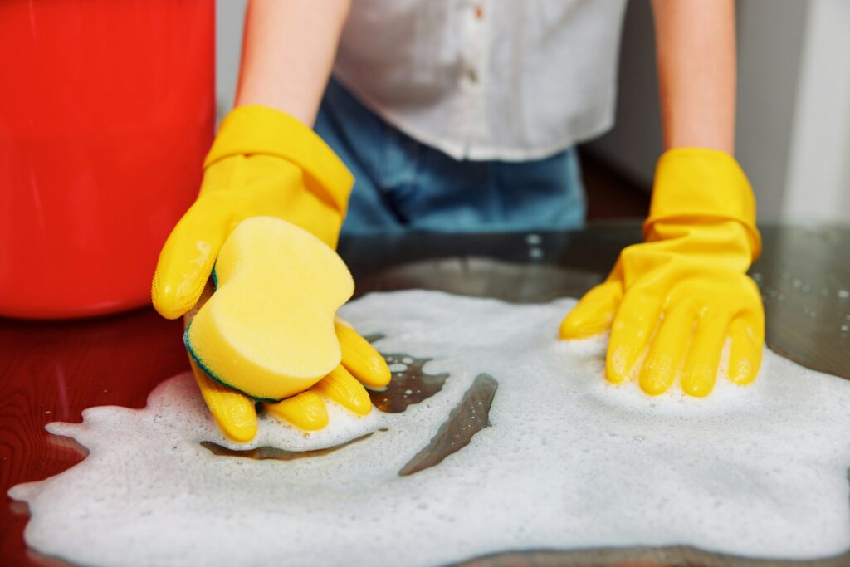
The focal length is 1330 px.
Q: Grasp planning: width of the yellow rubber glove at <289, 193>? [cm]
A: 13.8 cm
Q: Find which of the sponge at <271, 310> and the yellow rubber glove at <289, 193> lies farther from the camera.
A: the yellow rubber glove
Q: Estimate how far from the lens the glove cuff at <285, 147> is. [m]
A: 1.075 m
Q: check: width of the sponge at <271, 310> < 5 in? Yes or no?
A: yes
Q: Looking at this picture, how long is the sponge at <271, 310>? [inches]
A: 4.8 in
